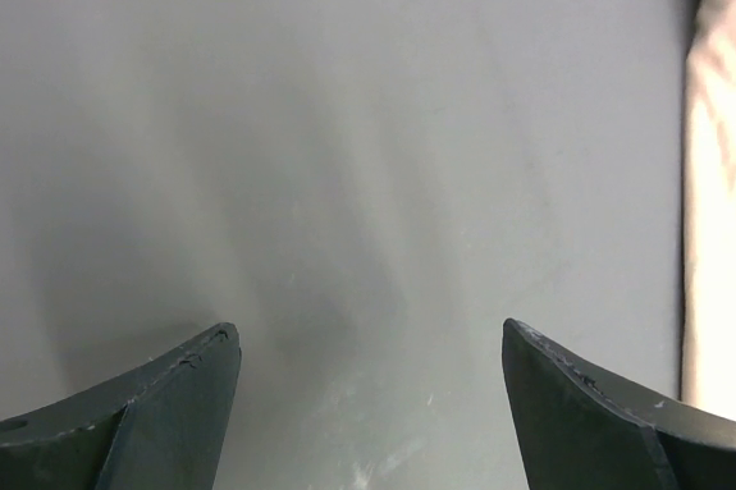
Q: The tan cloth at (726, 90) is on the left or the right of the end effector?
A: Looks like right.
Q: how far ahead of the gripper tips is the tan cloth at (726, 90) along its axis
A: Roughly 8.4 inches.
